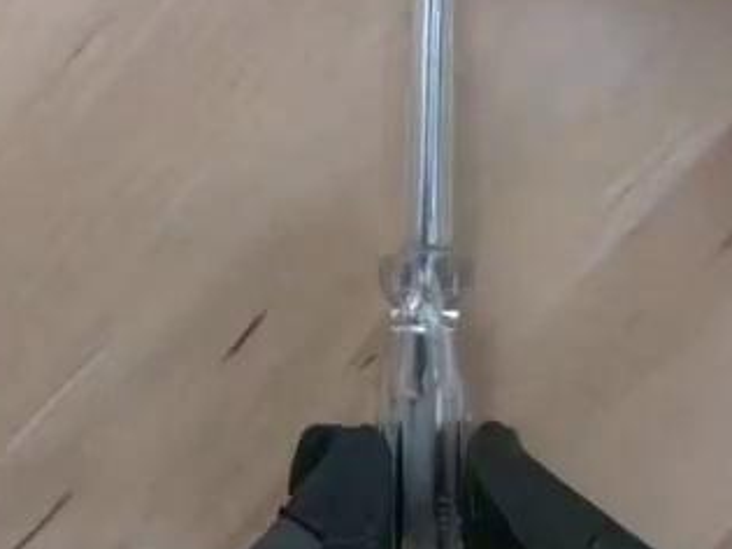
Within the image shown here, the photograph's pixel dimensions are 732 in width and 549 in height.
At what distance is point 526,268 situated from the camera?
0.345ft

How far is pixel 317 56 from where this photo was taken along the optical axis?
102 millimetres

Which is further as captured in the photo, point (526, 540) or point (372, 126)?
point (372, 126)

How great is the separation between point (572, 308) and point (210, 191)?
0.171ft

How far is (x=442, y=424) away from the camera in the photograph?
0.10m

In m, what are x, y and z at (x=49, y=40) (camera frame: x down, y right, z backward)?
(-0.030, -0.041, -0.099)

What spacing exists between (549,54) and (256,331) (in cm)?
5.5

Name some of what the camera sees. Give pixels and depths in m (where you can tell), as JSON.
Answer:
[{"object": "clear-handled screwdriver", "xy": [428, 180]}, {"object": "shaft", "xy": [428, 63], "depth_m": 0.104}]

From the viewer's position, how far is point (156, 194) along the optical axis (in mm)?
100

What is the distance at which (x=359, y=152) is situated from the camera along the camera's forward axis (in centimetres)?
10.3

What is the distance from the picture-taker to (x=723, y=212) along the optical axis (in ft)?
0.35

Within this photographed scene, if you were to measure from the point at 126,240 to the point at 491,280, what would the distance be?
5.0cm

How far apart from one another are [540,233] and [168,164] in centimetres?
5.1

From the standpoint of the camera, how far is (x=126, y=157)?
100mm

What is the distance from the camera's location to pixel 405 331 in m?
0.10

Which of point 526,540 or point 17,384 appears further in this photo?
point 17,384

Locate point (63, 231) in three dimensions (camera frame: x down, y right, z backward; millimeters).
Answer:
(-6, -40, -99)

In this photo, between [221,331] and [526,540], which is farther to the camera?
[221,331]
